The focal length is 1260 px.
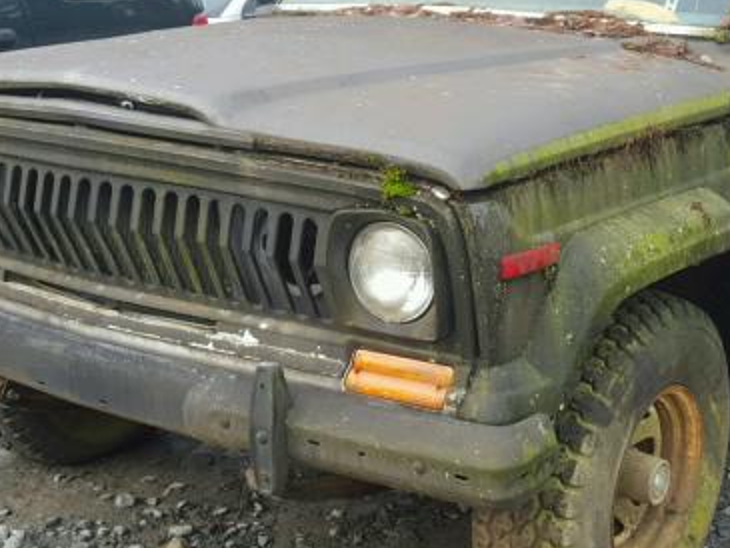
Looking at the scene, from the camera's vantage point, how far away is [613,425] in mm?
2745

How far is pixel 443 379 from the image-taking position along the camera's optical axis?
2474mm

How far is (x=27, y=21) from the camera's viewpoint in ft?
18.8

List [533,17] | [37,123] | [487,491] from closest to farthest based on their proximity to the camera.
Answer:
[487,491] < [37,123] < [533,17]

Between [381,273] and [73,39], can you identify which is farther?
[73,39]

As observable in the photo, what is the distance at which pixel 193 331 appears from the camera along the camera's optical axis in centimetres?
278

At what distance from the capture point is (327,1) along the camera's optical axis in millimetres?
4255

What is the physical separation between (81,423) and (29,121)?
141 centimetres

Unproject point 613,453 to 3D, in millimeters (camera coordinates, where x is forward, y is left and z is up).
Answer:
(2760, -546, -394)

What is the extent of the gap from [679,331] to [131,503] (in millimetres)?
1803

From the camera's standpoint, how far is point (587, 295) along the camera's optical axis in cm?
257

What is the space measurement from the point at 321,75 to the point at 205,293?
0.56 metres

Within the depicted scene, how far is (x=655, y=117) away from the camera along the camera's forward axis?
2.88 m

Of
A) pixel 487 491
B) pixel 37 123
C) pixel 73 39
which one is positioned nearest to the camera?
pixel 487 491

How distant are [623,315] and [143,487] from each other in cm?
179

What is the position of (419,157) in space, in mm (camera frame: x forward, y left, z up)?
(2344, -101, 219)

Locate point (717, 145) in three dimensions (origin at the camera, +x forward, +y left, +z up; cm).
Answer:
(315, -89, 33)

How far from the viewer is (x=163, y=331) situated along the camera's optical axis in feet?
9.27

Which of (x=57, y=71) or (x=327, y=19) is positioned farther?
(x=327, y=19)

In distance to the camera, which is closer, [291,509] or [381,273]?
[381,273]

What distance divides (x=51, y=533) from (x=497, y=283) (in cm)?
188

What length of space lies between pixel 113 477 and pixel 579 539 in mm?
1858

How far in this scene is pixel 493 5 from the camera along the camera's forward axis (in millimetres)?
3847
